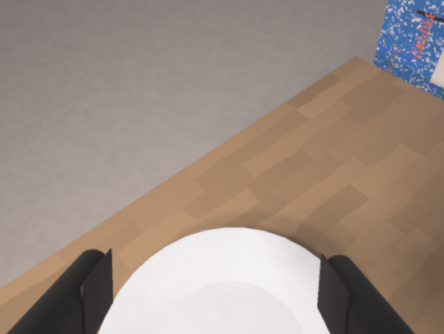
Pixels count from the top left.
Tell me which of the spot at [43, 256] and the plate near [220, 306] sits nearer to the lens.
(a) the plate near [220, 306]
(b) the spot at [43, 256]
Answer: a
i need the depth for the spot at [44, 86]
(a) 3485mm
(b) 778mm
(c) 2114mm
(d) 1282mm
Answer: c
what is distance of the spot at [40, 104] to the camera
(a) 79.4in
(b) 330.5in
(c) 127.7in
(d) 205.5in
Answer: a
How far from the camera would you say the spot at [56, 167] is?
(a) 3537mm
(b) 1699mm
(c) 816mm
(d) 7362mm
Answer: b
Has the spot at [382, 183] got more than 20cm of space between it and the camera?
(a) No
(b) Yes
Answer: b
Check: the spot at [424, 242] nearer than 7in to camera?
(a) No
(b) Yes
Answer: a
